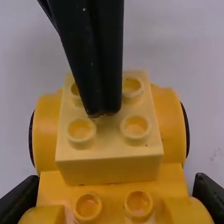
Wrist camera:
1. What translation, sideways and vertical only, points the jaws at the pale yellow block seen at (x=109, y=167)? Give it in centimetres. Tell me briefly.
It needs 0.2 centimeters to the left and 1.8 centimeters up.
